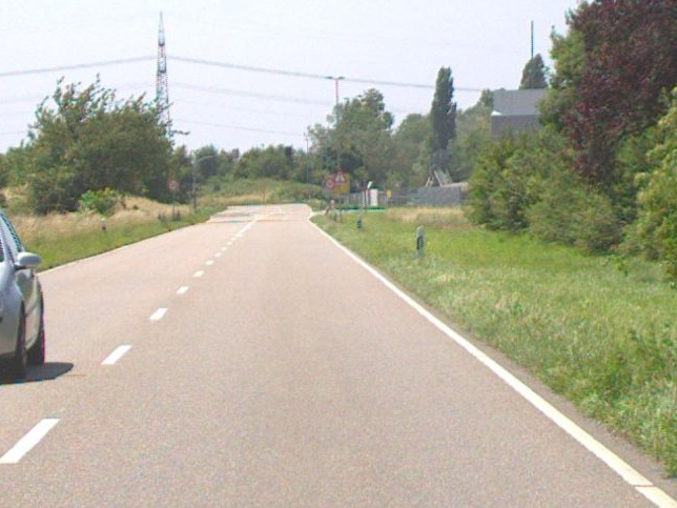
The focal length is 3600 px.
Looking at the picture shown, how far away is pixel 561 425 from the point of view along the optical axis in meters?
23.8

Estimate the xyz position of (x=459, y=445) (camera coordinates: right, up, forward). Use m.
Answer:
(0.75, -1.16, 22.05)

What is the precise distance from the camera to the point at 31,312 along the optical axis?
3013 centimetres

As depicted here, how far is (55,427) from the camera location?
23.5m

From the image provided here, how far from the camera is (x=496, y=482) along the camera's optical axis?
63.1 feet

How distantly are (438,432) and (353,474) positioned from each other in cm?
347

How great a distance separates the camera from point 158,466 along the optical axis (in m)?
20.4

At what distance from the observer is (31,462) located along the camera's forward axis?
20.5 m

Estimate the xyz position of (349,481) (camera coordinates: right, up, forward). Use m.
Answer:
(0.06, -1.21, 19.41)

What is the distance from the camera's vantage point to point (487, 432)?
76.1ft

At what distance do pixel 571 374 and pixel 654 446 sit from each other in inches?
309

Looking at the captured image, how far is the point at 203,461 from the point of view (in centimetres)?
2063

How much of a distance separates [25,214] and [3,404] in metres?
5.50

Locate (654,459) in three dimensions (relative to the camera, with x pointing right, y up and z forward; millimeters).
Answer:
(1823, -1175, 20820)

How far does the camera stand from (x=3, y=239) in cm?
3186

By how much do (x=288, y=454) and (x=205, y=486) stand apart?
92.9 inches
